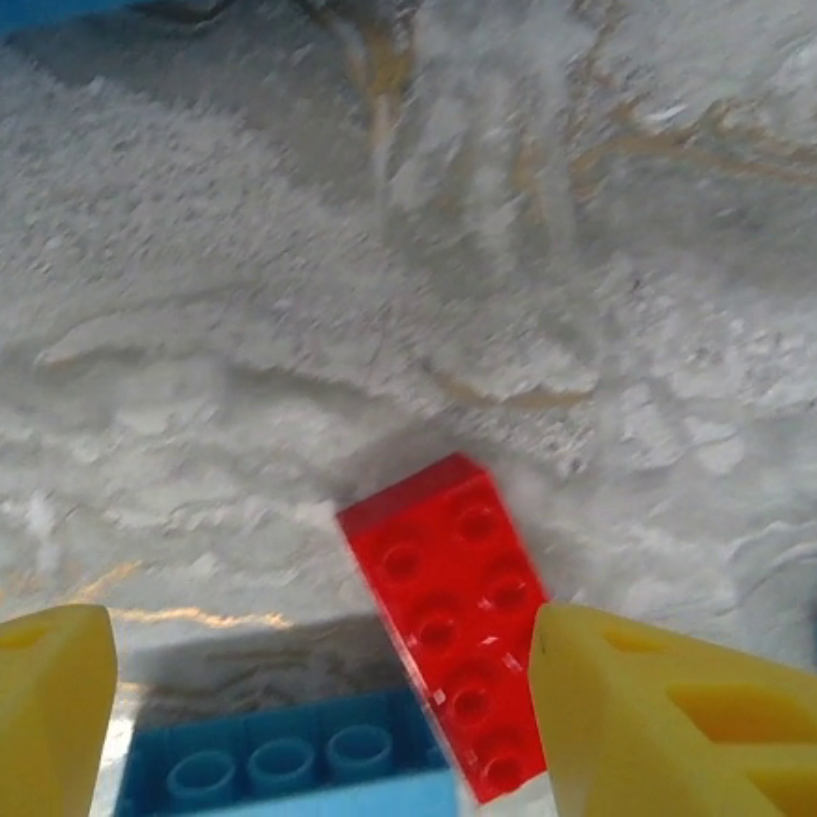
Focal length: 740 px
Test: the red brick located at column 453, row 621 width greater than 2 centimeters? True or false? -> True.
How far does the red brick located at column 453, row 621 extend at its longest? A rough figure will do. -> 7 centimeters.
